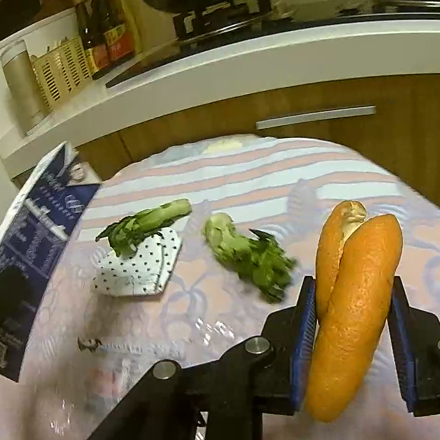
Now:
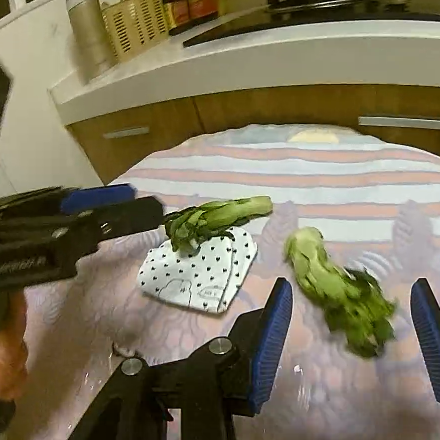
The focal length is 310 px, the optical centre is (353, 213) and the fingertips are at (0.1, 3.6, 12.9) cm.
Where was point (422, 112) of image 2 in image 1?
[311, 106]
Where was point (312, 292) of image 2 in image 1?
[224, 262]
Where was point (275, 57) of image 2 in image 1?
[181, 84]
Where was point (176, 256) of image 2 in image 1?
[119, 260]
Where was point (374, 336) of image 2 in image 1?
[276, 286]
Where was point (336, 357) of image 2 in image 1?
[249, 310]
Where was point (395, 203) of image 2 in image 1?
[288, 183]
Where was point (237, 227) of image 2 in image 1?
[164, 227]
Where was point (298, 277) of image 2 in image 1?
[214, 250]
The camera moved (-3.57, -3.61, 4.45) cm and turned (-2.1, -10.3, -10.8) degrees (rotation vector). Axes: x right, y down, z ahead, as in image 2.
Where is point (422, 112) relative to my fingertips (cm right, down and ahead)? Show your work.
In image 1: (311, 106)
Lens distortion: too large to triangulate
Estimated depth ≈ 31.0 cm
Right of the camera ≈ 7.3 cm
Down from the camera ≈ -10.8 cm
Offset = (right, down, depth) - fingertips = (7.3, -10.8, 31.0) - (0.1, 3.6, 12.9) = (7.2, -14.4, 18.1) cm
Would closing now pinch that exact spot? no
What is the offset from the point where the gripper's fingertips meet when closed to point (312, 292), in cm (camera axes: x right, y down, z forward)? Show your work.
In image 1: (224, 262)
Lens distortion: large, but it mostly cancels out here
With the camera's turn undone = (224, 262) rotated by (2.1, 10.3, 10.8) degrees = (280, 230)
Shift in y = 230 - 292 = -62 px
Pixels from centre = 230 - 213 = 17 px
Depth = (focal length · move down - pixels from centre · move ahead) / shift = (310 · (-3.61) - 17 · 4.45) / (-62) = (-1119.1 - 75.65) / (-62) = -1194.75 / (-62) = 19.3 cm
Right of the camera ≈ -2.7 cm
Down from the camera ≈ 5.1 cm
Offset = (right, down, depth) - fingertips = (-2.7, 5.1, 19.3) - (0.1, 3.6, 12.9) = (-2.8, 1.5, 6.4) cm
Would closing now pinch that exact spot? no
